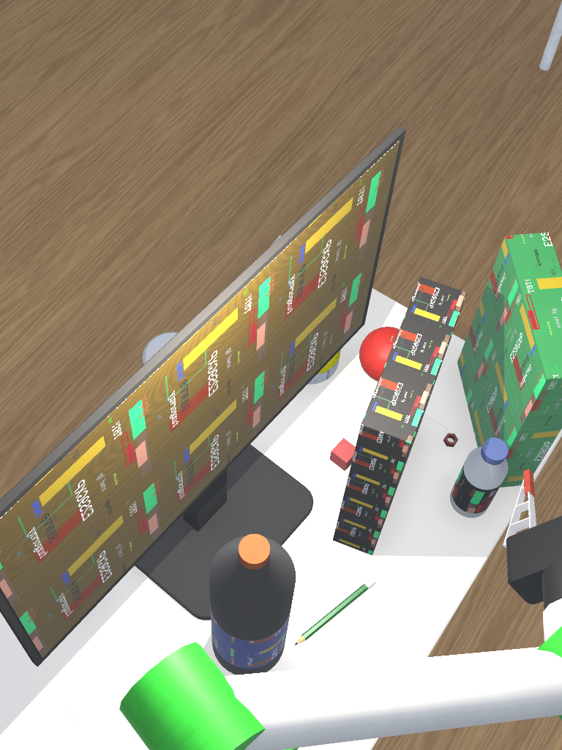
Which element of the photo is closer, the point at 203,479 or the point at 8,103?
the point at 203,479

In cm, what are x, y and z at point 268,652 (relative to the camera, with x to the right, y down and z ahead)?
(-1.4, 30.8, 113.2)

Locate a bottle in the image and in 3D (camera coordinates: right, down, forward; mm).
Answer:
[250, 603], at (-30, 224, 996)

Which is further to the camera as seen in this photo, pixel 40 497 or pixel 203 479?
pixel 203 479

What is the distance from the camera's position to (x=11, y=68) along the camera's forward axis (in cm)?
263.2

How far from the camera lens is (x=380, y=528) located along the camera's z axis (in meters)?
1.213

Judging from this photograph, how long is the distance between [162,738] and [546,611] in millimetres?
422

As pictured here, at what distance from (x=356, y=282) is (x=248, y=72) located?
1656 millimetres

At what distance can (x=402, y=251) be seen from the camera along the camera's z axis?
2.392 m

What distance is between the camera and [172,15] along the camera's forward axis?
275.9 centimetres

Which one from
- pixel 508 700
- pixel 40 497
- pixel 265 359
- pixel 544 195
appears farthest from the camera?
pixel 544 195

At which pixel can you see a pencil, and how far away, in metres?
(336,611), 1.245 metres

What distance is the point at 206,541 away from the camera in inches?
50.41

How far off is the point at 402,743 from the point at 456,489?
2.439ft

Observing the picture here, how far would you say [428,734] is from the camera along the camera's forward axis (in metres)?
1.844

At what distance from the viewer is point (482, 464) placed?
4.003 ft

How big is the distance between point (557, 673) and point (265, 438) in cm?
55.5

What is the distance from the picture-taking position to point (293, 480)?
1.328 metres

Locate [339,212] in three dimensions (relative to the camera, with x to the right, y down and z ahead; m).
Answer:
(0.056, -0.157, 0.984)
